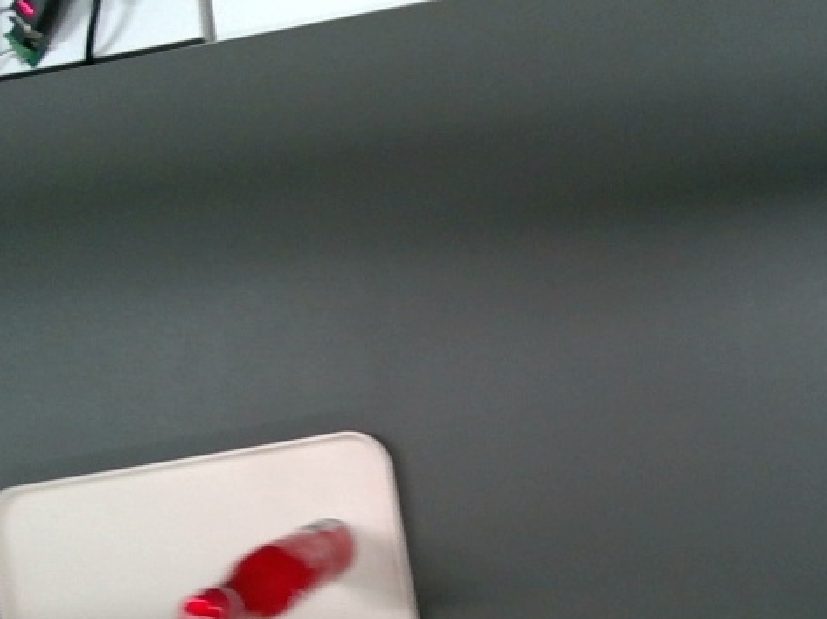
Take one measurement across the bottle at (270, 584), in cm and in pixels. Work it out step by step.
Actual size ≈ 4.1 cm
Edges: (249, 553), (287, 610)
Size in pixels = sqrt((287 - 249)^2 + (610 - 553)^2) = 69 px
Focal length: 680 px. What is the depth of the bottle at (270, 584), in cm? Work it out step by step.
Distance from the camera = focal length * actual size / size in pixels = 680 * 4.1 / 69 = 40.4 cm
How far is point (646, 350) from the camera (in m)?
0.531
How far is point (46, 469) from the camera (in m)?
0.587
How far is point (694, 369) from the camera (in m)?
0.527
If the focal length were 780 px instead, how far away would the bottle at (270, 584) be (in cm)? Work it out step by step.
Distance from the camera = focal length * actual size / size in pixels = 780 * 4.1 / 69 = 46.3 cm
